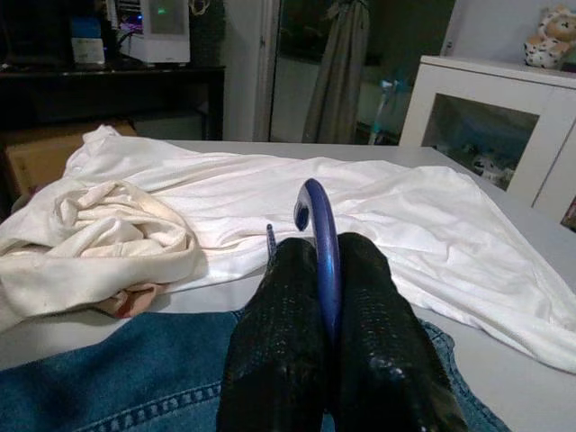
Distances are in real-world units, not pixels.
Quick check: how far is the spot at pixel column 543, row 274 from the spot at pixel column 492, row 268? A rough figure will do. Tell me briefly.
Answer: It's about 0.06 m.
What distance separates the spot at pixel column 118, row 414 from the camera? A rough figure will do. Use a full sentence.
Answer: The spot at pixel column 118, row 414 sits about 0.21 m away.
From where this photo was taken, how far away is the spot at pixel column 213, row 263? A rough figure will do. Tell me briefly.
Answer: I'd say 0.36 m.
